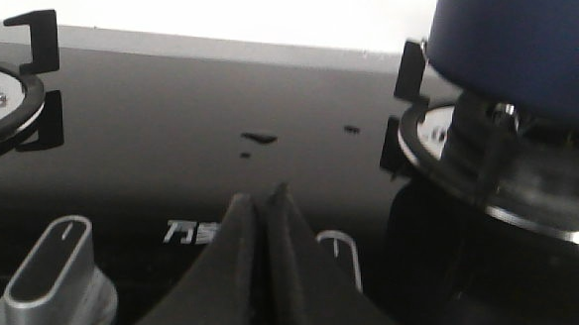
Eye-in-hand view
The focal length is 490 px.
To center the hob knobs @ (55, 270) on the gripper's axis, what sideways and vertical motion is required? You'd move 6.7 centimeters left and 3.9 centimeters down.
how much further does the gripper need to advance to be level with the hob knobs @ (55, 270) 3.4 centimeters or so.
